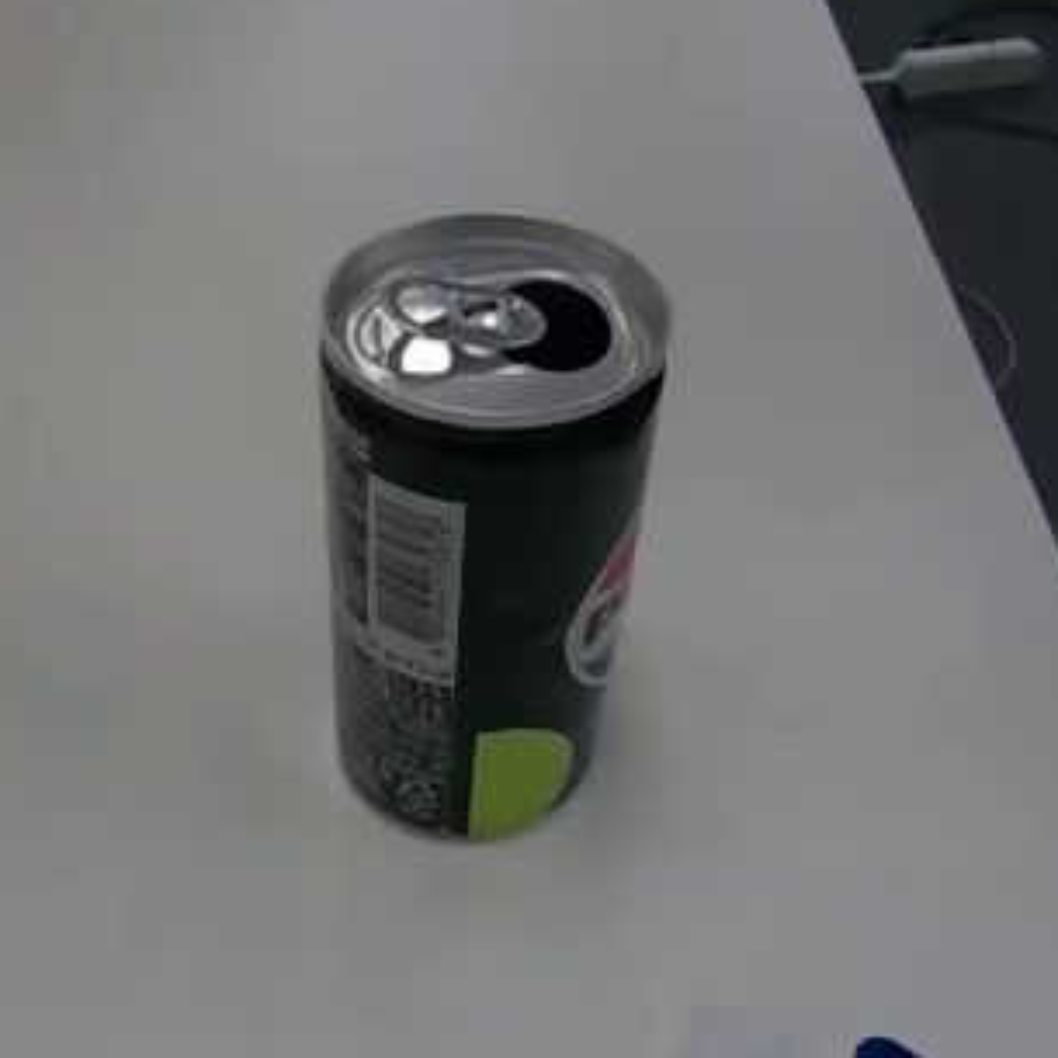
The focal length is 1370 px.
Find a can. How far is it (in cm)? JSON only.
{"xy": [487, 435], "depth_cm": 18.8}
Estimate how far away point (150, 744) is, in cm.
27.9
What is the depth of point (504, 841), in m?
0.261
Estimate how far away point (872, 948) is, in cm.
24.5
